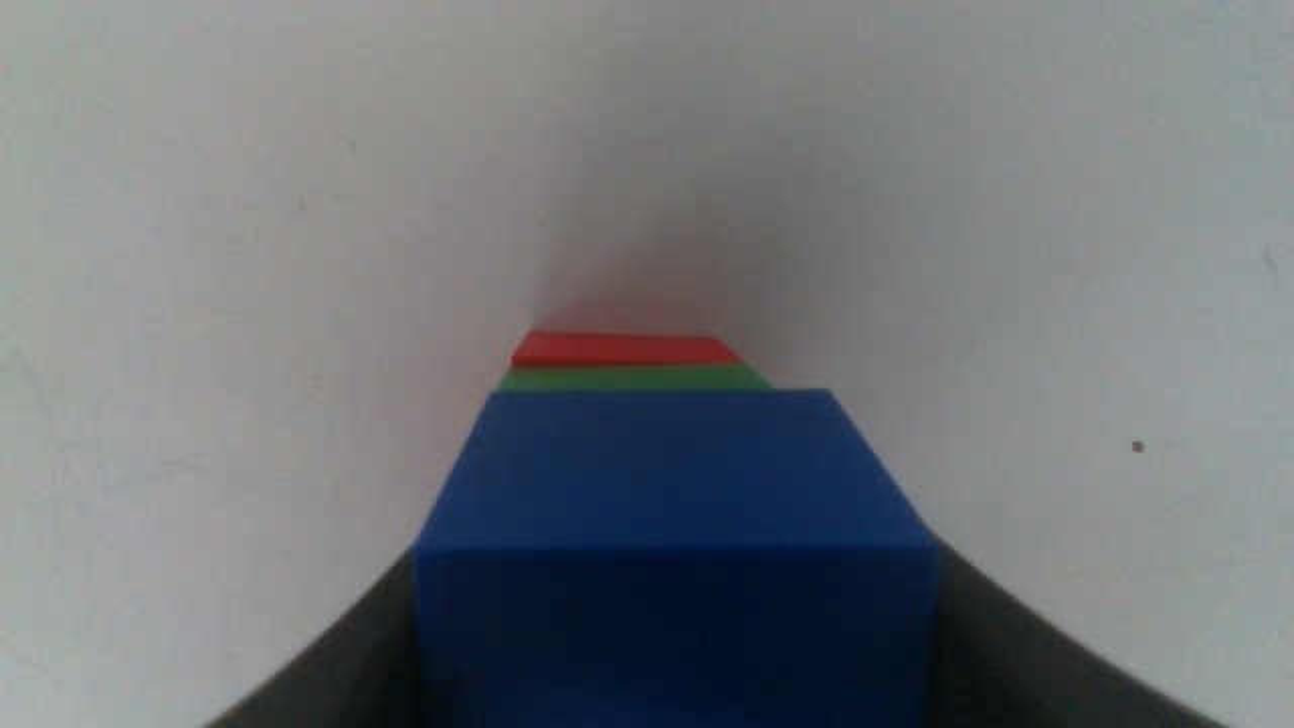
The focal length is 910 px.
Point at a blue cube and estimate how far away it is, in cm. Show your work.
Pixel: (676, 557)
Opposite edges: (415, 561), (936, 557)
Apparent size = sqrt((936 - 415)^2 + (561 - 557)^2) = 521 px
Actual size: about 5.8 cm
Distance = focal length * actual size / apparent size = 910 * 5.8 / 521 = 10.1 cm
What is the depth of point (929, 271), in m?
0.252
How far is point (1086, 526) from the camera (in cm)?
26.5
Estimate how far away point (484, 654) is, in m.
0.101
